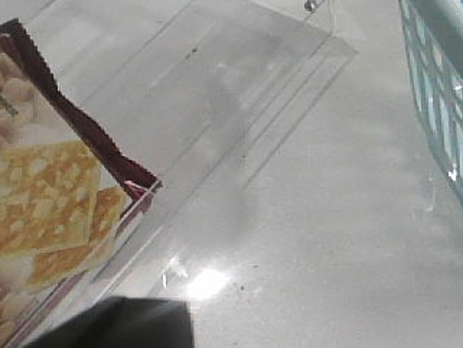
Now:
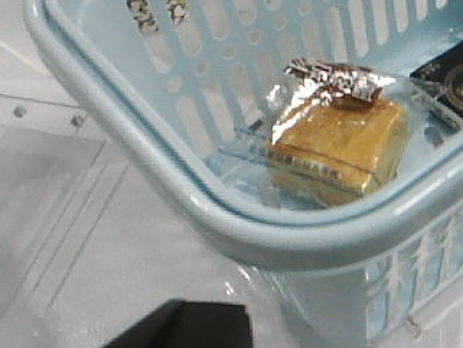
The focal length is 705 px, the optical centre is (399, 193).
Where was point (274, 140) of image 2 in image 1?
out of view
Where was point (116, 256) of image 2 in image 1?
[321, 147]
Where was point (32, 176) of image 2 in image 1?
[254, 52]
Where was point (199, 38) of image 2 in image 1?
out of view
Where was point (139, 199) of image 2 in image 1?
[353, 98]
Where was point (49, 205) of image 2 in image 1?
[266, 83]
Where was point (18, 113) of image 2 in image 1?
out of view
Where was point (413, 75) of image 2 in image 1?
out of view
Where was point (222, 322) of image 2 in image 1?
on the gripper
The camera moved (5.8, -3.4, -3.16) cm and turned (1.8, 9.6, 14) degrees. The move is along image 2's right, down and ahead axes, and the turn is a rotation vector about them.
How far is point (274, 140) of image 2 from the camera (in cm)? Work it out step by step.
In image 1: out of view, so can't triangulate
Depth ≈ 43.4 cm
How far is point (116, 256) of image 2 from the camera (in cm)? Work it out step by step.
In image 1: (321, 147)
Lens distortion: small
Corrected for the turn = (321, 147) rotated by (-1.8, -9.6, -14) degrees = (193, 203)
Disparity in x = 193 - 116 = 77 px
Pixels from centre = 193 - 399 = -206 px
Depth = (focal length × move right - pixels from centre × move ahead) / disparity = (705 × 5.8 - (-206) × (-3.16)) / 77 = (4089 - 650.96) / 77 = 3438.04 / 77 = 44.6 cm
